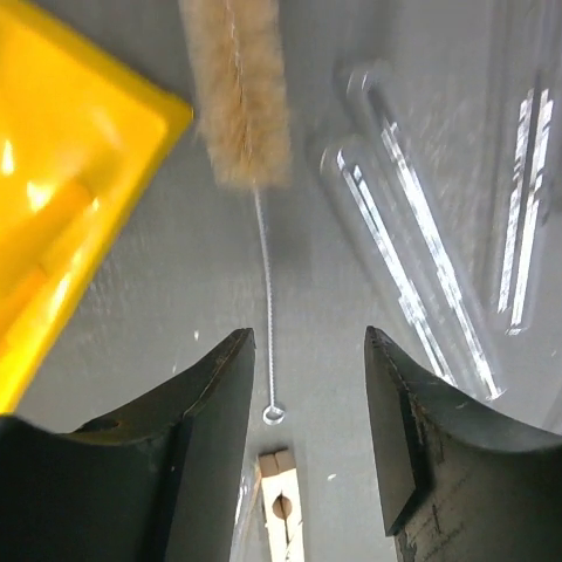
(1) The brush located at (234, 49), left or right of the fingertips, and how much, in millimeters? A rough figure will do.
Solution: left 23
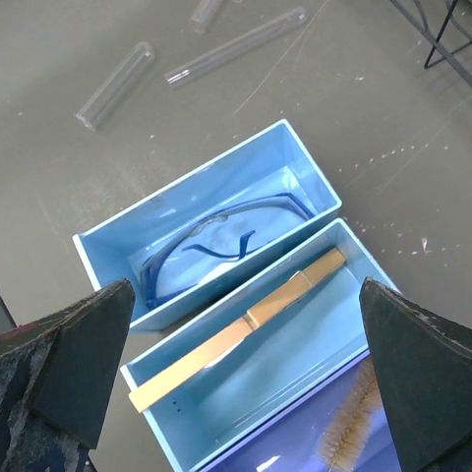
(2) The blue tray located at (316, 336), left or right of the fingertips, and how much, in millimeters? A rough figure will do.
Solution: right 50
